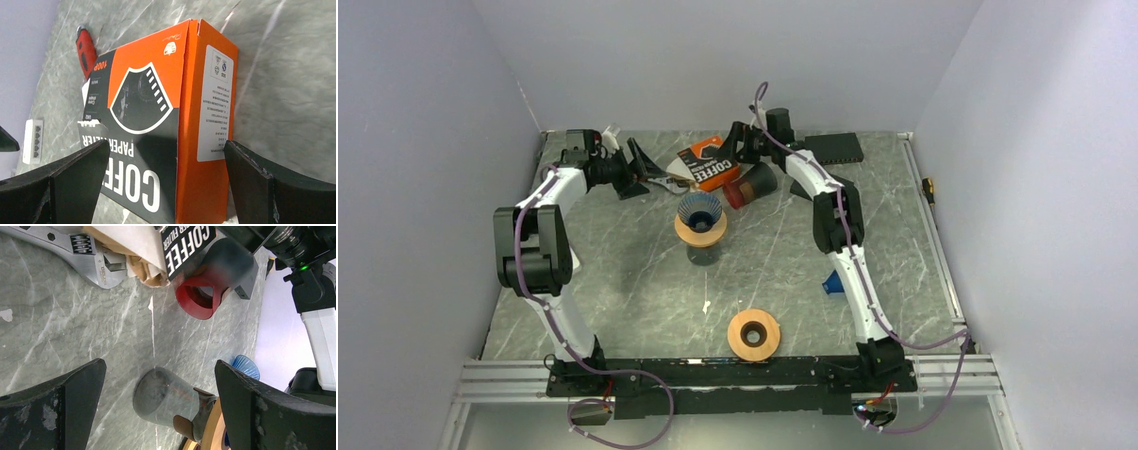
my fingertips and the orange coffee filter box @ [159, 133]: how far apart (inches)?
0.6 inches
